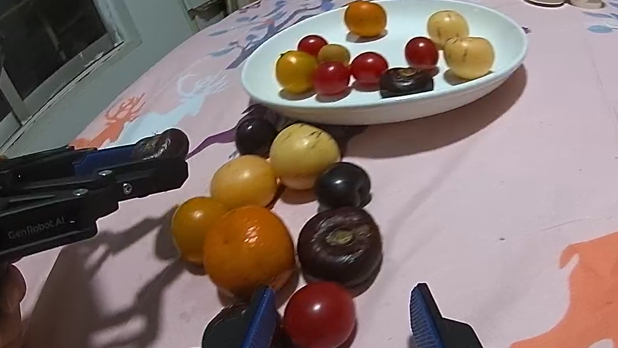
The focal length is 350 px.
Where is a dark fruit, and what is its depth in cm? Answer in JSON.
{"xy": [340, 246], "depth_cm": 16.1}
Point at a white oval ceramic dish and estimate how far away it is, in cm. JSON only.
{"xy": [406, 14], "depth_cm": 36.4}
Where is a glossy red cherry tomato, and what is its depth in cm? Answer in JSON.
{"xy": [320, 320], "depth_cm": 13.3}
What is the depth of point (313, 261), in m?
0.162
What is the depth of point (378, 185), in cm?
21.0
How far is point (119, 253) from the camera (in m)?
0.220
